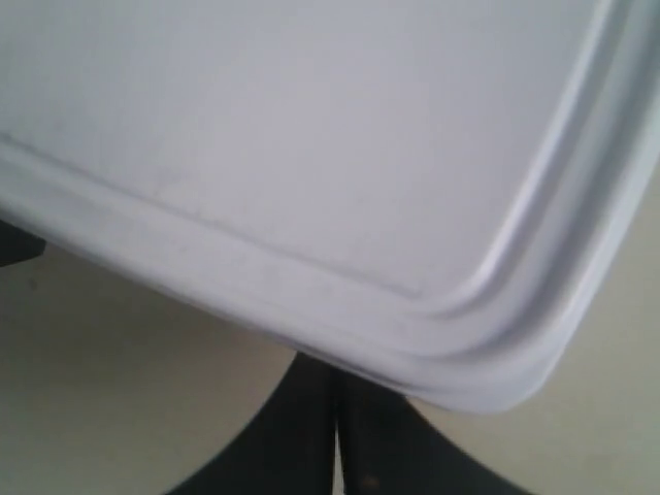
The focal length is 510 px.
nearer the camera? the spot at <282, 367> or the spot at <569, 341> Answer: The spot at <569, 341>.
the depth at the spot at <580, 342>? Answer: 14.1 cm.
What's the straight distance from the spot at <274, 453> over to the spot at <580, 342>? Answer: 10.4 cm.
In this image, is the spot at <215, 418> over 20 cm away from the camera? Answer: No.
Does the gap between the lens and the spot at <274, 453> exceed 5 cm? Answer: Yes.
What is the direct line distance between the spot at <594, 361> and the spot at <215, 418>? Answer: 11.5 cm.
How far is the spot at <594, 361> from where the picture was taken? Answer: 13.9 cm.
What's the camera depth reading for the spot at <206, 448>? Answer: 16.5 cm.
